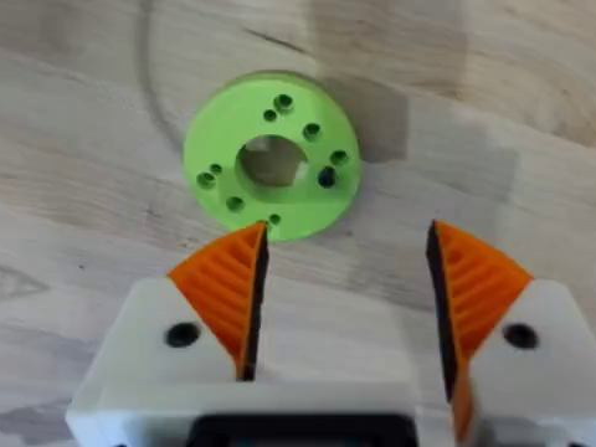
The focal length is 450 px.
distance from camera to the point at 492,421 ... 0.083 m
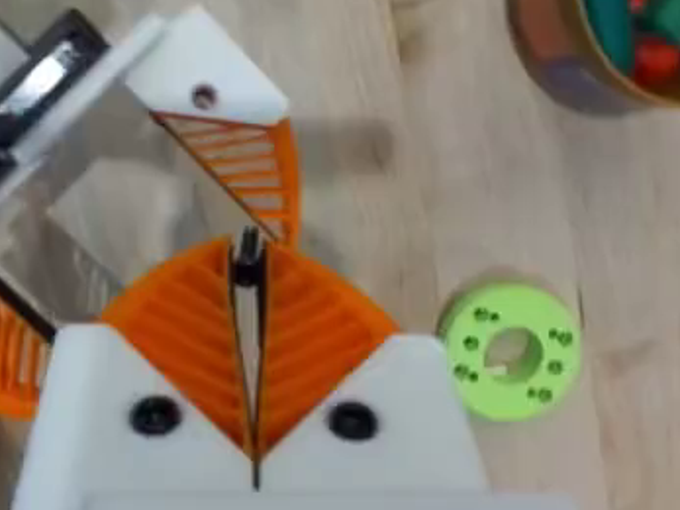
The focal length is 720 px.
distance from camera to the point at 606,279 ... 0.502 m
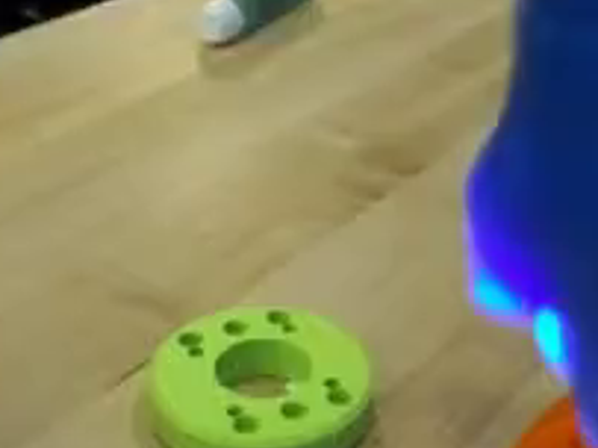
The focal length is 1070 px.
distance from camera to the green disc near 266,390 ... 0.434 m
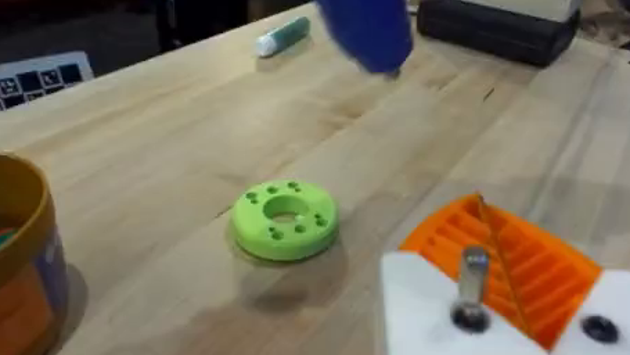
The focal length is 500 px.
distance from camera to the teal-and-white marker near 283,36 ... 0.764 m
